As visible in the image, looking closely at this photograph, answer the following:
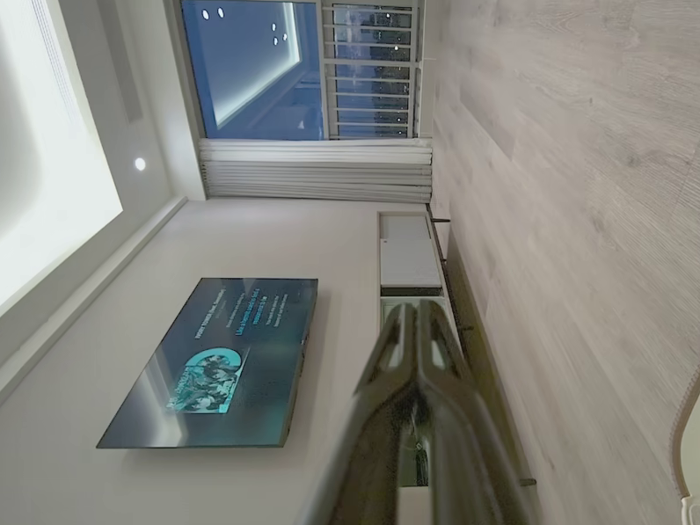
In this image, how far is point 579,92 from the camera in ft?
3.384

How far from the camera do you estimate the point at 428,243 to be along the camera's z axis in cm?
258.0

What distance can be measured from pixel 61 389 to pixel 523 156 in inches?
92.34

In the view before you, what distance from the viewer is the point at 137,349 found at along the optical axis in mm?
2481

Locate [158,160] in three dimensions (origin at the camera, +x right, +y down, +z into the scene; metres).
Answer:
(-1.741, -0.943, 4.277)

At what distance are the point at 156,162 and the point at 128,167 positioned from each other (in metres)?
0.373

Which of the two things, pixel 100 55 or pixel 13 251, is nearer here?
pixel 13 251

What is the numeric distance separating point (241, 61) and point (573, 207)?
3893 millimetres

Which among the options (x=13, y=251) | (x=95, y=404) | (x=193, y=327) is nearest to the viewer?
(x=95, y=404)

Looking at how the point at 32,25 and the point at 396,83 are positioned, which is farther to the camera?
the point at 396,83

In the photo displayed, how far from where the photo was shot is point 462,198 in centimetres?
260.0

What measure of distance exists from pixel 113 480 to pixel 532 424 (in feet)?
5.130

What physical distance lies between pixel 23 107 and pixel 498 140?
124.95 inches

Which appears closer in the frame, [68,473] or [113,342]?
[68,473]

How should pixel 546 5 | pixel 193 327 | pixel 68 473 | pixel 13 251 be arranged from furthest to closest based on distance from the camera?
pixel 13 251
pixel 193 327
pixel 68 473
pixel 546 5

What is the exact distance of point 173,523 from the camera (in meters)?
1.624

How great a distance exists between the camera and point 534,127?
4.451 ft

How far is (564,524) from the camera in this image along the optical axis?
3.925 feet

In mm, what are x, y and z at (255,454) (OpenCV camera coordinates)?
(-364, 756, 1824)

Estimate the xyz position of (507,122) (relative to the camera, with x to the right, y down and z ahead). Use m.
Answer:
(0.622, -0.552, 1.645)

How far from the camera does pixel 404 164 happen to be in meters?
3.875

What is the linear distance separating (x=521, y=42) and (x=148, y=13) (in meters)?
3.469

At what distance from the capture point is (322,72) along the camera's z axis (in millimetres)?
4121
